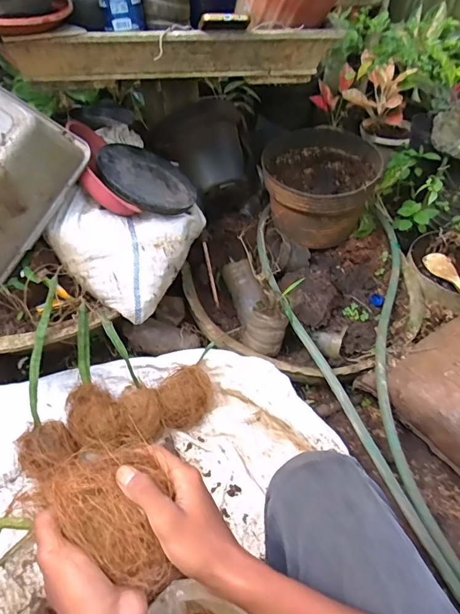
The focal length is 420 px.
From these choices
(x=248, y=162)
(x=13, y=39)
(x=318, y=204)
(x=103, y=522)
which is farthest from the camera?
(x=248, y=162)

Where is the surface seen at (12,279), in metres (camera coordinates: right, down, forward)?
(-0.377, -0.047, 0.731)

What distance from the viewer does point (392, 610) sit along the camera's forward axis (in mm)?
367

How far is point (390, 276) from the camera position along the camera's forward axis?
1.07 meters

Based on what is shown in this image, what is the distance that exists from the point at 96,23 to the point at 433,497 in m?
1.02

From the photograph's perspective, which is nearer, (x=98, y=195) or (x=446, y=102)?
(x=98, y=195)

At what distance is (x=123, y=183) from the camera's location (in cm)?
76.8

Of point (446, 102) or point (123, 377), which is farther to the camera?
point (446, 102)

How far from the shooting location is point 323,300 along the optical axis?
3.014ft

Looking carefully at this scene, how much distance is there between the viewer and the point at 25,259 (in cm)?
74.1

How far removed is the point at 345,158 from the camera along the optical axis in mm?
1093

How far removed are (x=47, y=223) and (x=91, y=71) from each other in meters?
0.26

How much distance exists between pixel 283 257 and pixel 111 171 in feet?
1.46

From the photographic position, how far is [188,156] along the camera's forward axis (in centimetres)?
103.4

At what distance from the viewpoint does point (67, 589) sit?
12.10 inches

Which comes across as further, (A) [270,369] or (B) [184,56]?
(A) [270,369]

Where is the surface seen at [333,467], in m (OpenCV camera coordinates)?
(0.104, 0.162, 0.427)

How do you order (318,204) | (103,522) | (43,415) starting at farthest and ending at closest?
(318,204) → (43,415) → (103,522)

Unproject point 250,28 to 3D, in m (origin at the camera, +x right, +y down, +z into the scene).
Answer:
(0.034, -0.458, 0.694)

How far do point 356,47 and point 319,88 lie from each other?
0.19 metres

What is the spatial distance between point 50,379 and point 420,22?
1592mm

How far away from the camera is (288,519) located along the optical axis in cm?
41.1

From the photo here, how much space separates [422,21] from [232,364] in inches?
53.92
